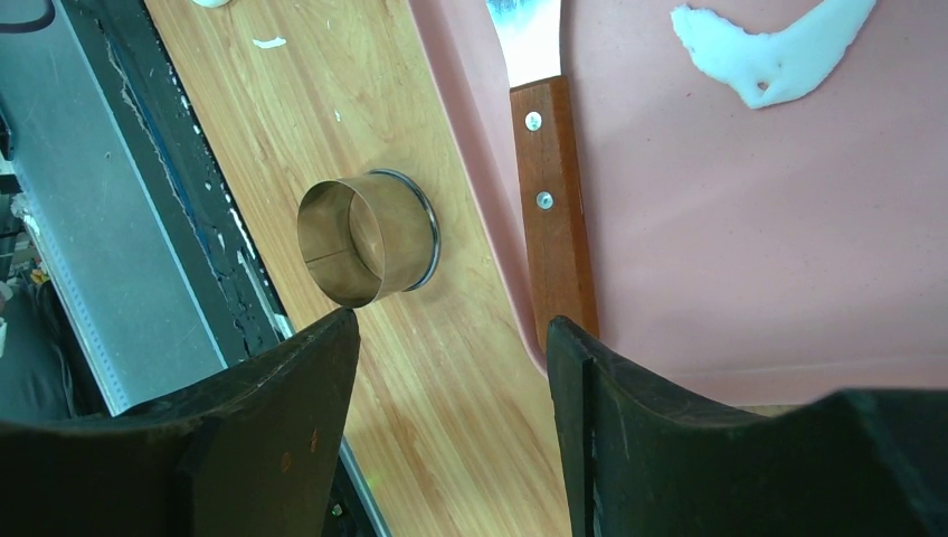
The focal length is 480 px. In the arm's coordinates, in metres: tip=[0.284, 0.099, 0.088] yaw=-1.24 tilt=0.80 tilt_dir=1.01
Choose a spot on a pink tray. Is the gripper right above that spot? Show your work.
Pink tray: pixel (768, 212)
Where the gripper would land: (535, 274)
Error right in the picture ≈ 0.077 m
Error up in the picture ≈ 0.032 m
Picture right, in the arm's axes = (cos(yaw), sin(yaw)) = (cos(-1.24), sin(-1.24)) = (0.325, -0.946)
Picture up, in the arm's axes = (-sin(yaw), cos(yaw)) = (0.946, 0.325)
Move = error right * picture right + error up * picture up = 0.077 * (0.325, -0.946) + 0.032 * (0.946, 0.325) = (0.055, -0.062) m
Target = tip + move = (0.284, 0.099) + (0.055, -0.062) = (0.339, 0.037) m
Length of the move = sqrt(0.055^2 + (-0.062)^2) = 0.083 m
Lined up (within 0.02 m)? 0.083 >= 0.02, so no
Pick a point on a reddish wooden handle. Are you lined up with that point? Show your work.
Reddish wooden handle: pixel (544, 134)
Where the gripper would land: (535, 274)
Error right in the picture ≈ 0.002 m
Error up in the picture ≈ 0.055 m
Picture right, in the arm's axes = (cos(yaw), sin(yaw)) = (cos(-1.24), sin(-1.24)) = (0.325, -0.946)
Picture up, in the arm's axes = (-sin(yaw), cos(yaw)) = (0.946, 0.325)
Move = error right * picture right + error up * picture up = 0.002 * (0.325, -0.946) + 0.055 * (0.946, 0.325) = (0.053, 0.016) m
Target = tip + move = (0.284, 0.099) + (0.053, 0.016) = (0.337, 0.115) m
Length of the move = sqrt(0.053^2 + 0.016^2) = 0.055 m
Lined up (within 0.02 m)? 0.055 >= 0.02, so no
